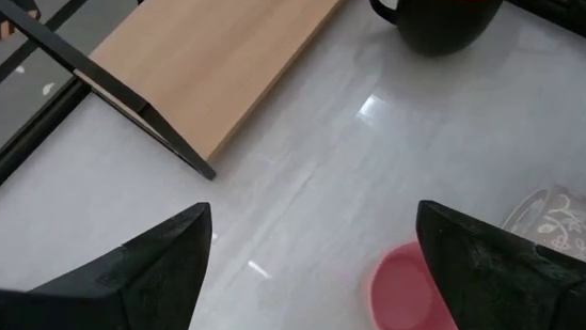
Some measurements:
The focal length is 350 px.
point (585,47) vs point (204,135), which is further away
My answer is point (585,47).

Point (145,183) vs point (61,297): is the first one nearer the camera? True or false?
False.

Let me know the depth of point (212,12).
Somewhere near 399 mm.

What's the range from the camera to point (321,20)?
Its depth is about 392 mm.

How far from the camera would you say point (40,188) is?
Maybe 391 mm.

